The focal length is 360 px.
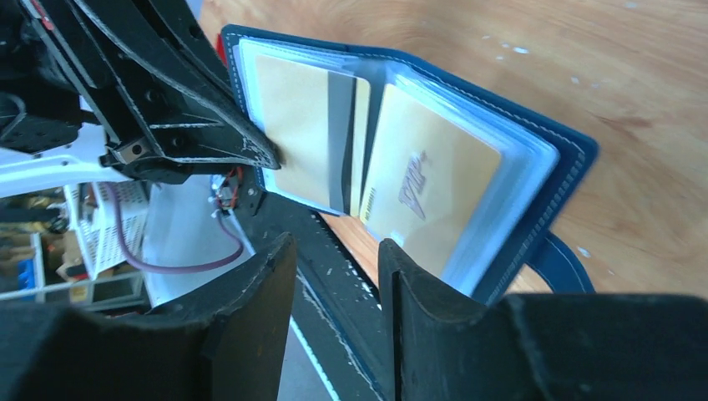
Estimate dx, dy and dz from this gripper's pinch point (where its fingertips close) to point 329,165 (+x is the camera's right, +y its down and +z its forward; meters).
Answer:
(-0.005, -0.035, 0.035)

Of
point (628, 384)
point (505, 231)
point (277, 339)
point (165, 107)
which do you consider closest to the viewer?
point (628, 384)

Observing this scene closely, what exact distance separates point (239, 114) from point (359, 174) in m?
0.068

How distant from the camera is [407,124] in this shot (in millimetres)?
151

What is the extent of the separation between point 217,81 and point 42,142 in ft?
0.642

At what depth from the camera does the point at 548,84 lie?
0.209 metres

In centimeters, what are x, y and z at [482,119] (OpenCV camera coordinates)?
(4.9, -2.9, 13.2)

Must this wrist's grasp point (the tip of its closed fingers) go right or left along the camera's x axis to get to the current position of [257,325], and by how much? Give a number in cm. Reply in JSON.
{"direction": "left", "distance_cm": 1.7}

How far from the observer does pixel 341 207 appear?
0.203 m

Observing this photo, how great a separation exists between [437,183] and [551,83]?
113mm

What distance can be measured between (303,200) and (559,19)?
18.0 centimetres

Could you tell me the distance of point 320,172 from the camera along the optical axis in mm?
189

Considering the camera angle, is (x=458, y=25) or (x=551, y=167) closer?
(x=551, y=167)

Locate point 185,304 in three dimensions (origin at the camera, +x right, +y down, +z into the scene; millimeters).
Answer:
(-35, 23, 77)

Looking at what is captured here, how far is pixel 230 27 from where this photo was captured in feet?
0.502

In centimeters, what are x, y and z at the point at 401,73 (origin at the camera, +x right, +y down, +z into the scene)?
(2.0, -4.9, 14.2)

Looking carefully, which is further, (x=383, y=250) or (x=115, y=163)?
(x=115, y=163)

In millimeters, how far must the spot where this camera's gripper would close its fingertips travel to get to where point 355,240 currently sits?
188

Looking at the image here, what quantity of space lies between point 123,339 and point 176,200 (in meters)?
0.718

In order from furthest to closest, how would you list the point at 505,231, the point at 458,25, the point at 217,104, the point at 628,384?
the point at 458,25
the point at 217,104
the point at 505,231
the point at 628,384

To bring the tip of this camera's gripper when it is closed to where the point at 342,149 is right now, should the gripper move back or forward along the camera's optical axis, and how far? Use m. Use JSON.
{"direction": "forward", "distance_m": 0.024}

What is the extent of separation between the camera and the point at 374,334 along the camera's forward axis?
322mm

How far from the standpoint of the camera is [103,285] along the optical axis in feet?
12.324

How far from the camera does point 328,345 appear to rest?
0.365 meters

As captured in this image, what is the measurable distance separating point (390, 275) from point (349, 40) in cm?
28.3

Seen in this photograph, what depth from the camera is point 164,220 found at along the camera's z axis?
2.453ft

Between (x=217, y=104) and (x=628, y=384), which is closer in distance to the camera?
(x=628, y=384)
